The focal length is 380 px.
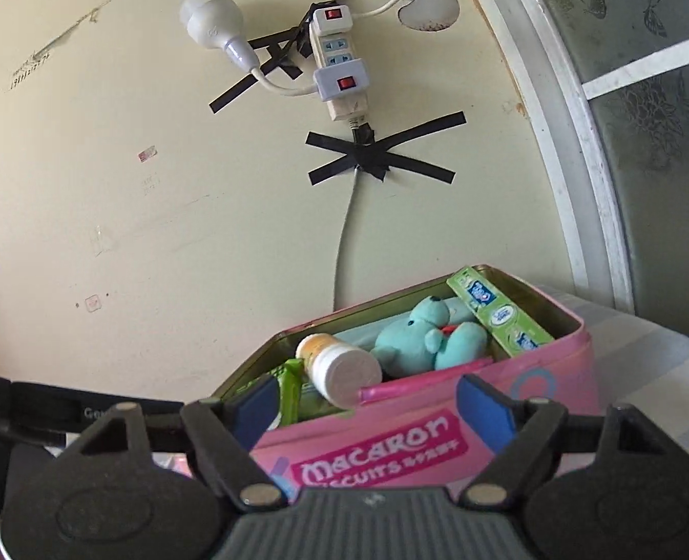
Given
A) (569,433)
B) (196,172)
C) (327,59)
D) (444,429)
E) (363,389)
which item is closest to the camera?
(569,433)

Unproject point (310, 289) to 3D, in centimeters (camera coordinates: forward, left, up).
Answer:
(53.4, 4.8, -1.3)

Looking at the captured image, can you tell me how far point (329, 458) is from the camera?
0.212 m

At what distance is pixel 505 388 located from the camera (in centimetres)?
19.1

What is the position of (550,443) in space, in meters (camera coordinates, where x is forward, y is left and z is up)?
(0.068, -0.044, -0.035)

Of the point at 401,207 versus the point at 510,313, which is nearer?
the point at 510,313

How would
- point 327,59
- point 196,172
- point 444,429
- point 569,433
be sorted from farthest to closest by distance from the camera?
point 196,172, point 327,59, point 444,429, point 569,433

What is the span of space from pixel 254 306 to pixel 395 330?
0.884 feet

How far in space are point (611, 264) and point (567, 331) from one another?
0.355 m

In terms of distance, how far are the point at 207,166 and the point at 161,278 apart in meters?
0.180

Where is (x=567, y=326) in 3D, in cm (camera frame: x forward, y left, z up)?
(22.3, -14.9, -3.1)

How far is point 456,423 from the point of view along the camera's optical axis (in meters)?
0.199

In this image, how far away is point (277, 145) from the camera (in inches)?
19.73

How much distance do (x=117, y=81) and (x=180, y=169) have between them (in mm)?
210

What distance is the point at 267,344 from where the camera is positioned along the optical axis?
484mm

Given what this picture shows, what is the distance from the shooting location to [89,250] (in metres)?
0.522

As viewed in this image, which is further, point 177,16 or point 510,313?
point 177,16

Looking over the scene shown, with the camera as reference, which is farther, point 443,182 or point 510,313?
point 443,182

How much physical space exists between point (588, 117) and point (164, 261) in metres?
0.638

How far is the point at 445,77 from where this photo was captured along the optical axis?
483mm

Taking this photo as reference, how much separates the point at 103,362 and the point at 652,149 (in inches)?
33.91

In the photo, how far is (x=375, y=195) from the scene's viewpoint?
1.686 feet

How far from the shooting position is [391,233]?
522 mm
